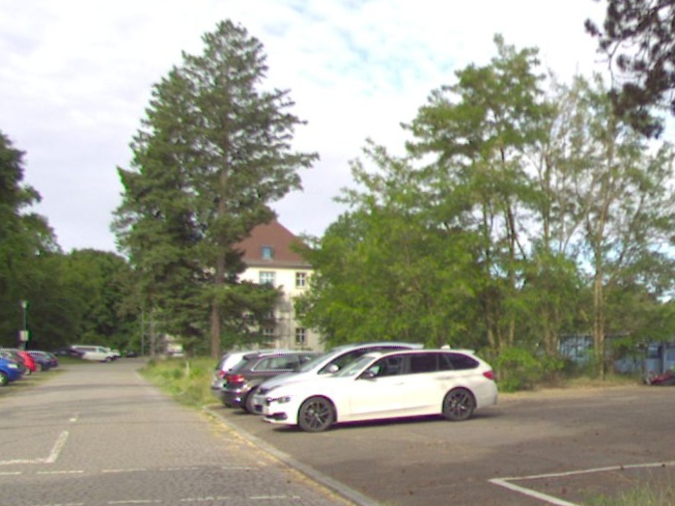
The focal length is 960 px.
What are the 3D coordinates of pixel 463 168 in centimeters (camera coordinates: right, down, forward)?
(374, -246, 2874)

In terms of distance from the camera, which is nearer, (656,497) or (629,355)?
(656,497)

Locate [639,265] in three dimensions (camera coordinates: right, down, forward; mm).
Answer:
(9086, 290, 28198)

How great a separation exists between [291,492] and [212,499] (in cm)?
116

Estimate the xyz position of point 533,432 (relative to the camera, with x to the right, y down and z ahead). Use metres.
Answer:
(3.55, 3.18, 17.24)

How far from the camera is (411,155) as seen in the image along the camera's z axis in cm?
3038

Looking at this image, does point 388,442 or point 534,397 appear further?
point 534,397

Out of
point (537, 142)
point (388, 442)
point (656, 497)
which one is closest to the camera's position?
point (656, 497)

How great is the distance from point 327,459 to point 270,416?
3556 millimetres

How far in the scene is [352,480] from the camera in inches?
483

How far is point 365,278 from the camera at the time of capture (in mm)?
29645

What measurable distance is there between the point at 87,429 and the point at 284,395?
5761mm

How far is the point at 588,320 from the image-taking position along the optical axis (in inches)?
1193

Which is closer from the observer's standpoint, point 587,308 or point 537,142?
point 537,142

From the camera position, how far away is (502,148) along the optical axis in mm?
26960

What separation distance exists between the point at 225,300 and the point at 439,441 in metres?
67.4

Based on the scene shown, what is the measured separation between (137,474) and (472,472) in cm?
473

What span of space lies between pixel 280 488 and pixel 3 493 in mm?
3022

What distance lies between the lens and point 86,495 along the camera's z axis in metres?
11.4

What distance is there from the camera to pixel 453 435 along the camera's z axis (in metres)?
17.5

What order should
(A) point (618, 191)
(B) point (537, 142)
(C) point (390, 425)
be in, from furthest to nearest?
(A) point (618, 191) > (B) point (537, 142) > (C) point (390, 425)

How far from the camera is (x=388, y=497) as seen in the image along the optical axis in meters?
10.5

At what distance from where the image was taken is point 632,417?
19385mm
